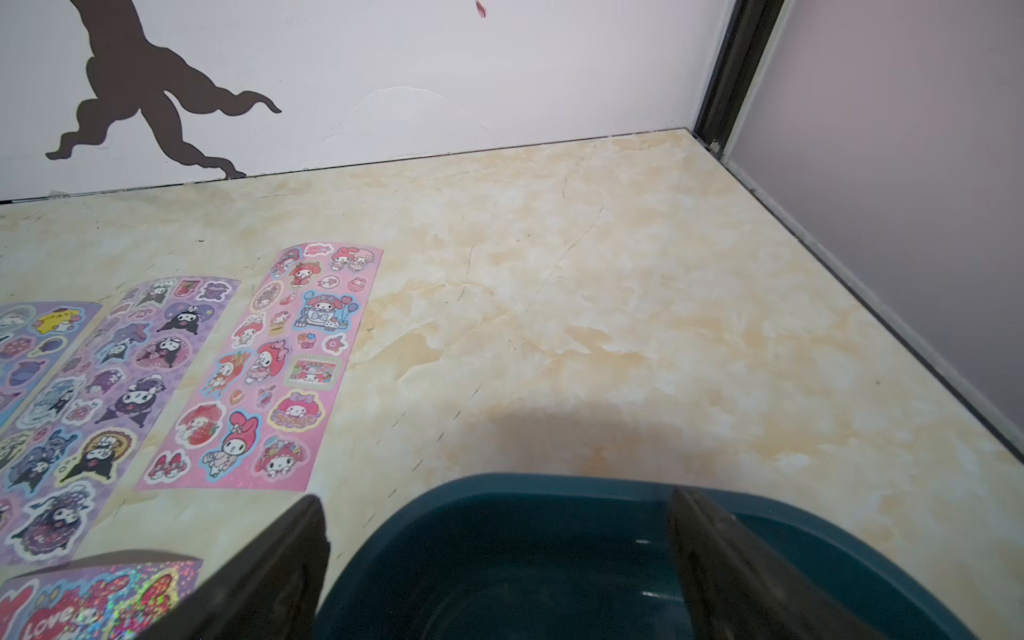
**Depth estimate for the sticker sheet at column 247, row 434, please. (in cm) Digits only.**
19.2

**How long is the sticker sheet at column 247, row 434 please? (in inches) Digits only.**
6.8

